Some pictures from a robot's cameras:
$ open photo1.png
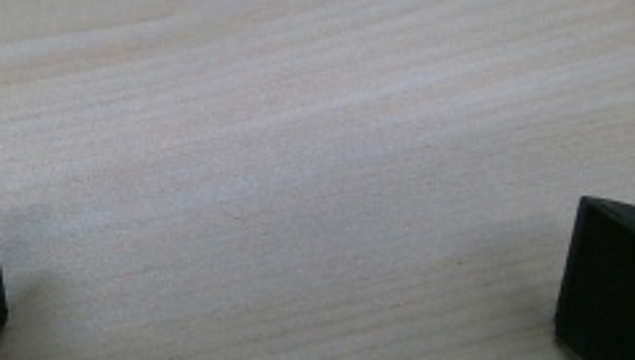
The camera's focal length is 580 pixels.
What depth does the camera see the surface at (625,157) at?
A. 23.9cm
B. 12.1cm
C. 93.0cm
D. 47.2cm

B.

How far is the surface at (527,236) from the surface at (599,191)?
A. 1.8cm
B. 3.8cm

A.

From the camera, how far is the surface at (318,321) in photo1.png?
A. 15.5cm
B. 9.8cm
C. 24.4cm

B.

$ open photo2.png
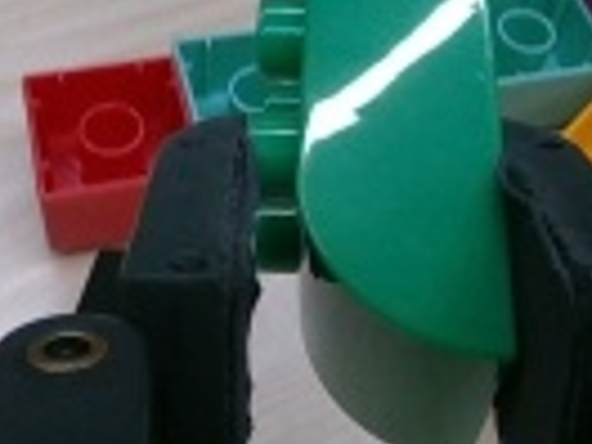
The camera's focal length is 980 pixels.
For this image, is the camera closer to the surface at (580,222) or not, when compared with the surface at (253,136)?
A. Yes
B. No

A.

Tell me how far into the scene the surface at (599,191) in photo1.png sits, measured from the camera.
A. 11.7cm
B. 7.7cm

A.

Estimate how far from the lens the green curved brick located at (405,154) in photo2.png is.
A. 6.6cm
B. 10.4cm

B.

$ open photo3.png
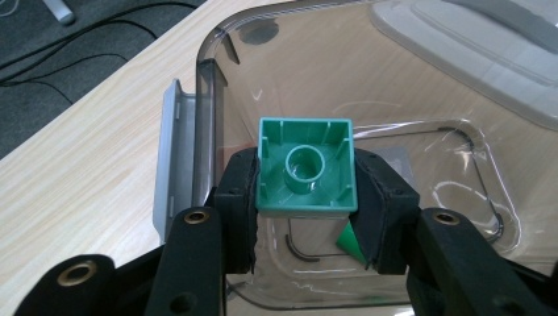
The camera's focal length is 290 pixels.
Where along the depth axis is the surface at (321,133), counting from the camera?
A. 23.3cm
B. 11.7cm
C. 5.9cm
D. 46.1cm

B.

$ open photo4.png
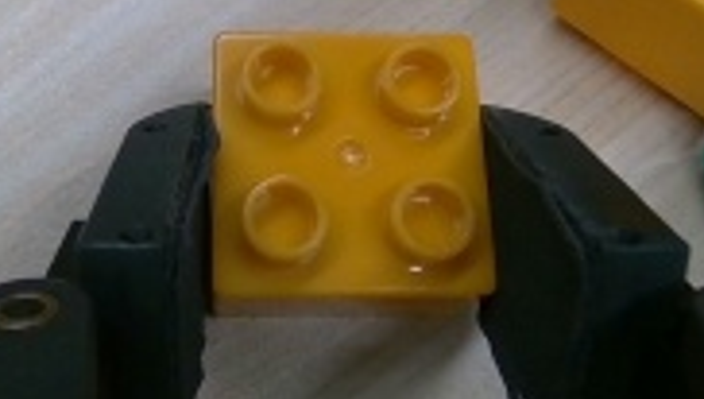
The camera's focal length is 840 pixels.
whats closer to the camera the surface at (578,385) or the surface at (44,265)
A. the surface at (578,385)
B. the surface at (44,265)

A.

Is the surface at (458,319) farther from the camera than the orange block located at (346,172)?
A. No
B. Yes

B.

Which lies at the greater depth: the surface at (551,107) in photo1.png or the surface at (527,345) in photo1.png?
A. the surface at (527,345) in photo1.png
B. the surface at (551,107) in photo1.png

B.

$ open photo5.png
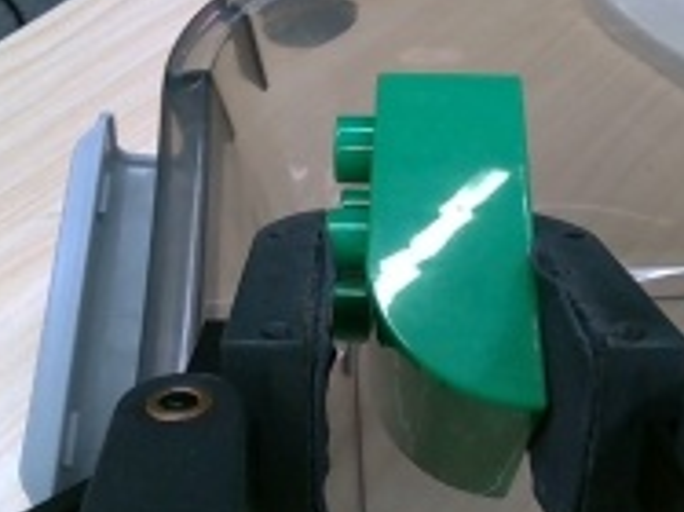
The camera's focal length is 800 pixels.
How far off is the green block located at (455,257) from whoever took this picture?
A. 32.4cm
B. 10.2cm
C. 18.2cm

B.

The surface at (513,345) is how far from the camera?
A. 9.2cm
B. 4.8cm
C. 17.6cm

A.

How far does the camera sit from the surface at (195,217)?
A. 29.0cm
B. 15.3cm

B.

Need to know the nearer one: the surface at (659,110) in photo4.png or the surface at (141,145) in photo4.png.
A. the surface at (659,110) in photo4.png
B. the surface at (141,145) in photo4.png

B.

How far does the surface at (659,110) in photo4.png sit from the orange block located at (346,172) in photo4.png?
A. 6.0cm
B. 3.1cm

A.

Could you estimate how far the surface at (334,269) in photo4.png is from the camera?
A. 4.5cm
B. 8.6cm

B.

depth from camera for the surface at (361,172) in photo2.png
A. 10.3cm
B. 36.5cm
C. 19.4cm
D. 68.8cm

A.

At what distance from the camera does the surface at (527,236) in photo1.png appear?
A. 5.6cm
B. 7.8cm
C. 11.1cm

C.

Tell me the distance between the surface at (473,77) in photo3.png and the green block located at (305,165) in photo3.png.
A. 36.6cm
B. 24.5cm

B.

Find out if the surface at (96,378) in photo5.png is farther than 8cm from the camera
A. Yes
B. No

A.

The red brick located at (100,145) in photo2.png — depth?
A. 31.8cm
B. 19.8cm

B.

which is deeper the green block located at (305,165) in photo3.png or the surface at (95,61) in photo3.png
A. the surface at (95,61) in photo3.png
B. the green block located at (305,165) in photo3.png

A.

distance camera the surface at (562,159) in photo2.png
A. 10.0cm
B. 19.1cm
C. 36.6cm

A.

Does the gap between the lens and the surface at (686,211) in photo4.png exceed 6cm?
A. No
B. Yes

B.

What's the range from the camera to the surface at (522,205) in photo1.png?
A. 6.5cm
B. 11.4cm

B.

